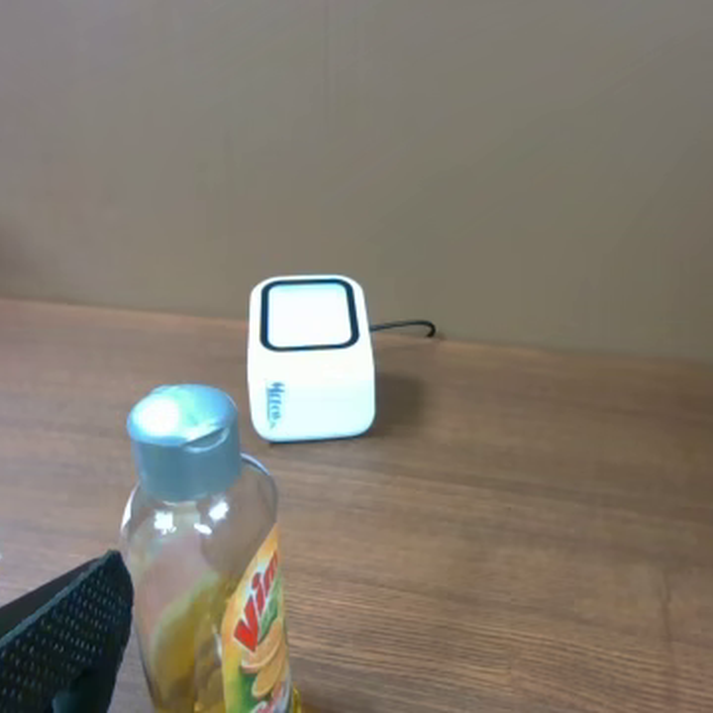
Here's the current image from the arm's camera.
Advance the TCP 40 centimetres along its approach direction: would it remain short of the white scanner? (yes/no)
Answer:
no
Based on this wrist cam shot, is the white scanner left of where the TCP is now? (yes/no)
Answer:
yes
